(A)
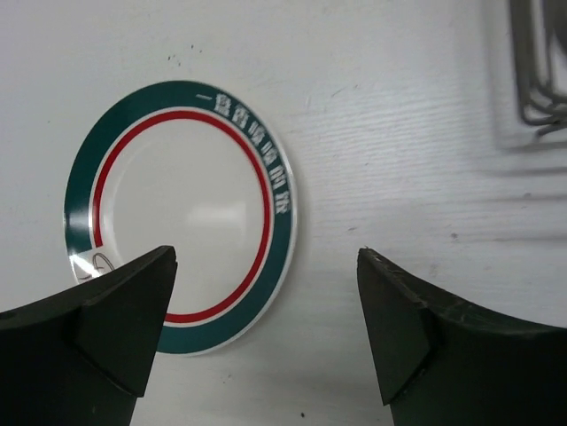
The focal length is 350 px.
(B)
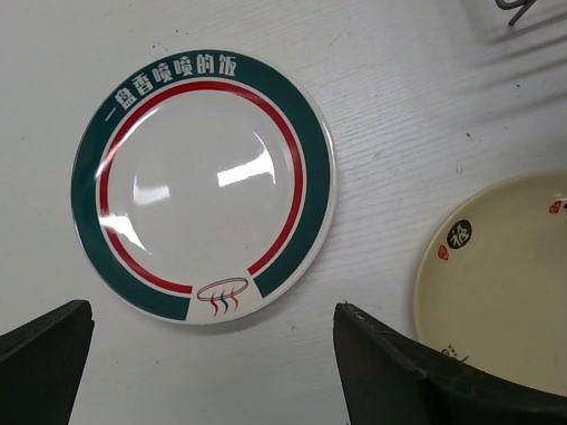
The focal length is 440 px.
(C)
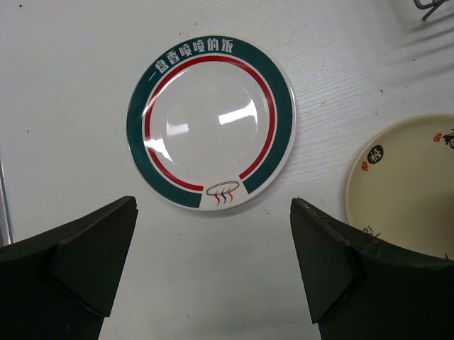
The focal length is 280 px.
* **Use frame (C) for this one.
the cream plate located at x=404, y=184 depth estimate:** 25.6 cm
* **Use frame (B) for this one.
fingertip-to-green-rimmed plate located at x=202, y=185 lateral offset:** left by 1.2 cm
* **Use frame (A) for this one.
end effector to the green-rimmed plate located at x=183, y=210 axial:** 7.3 cm
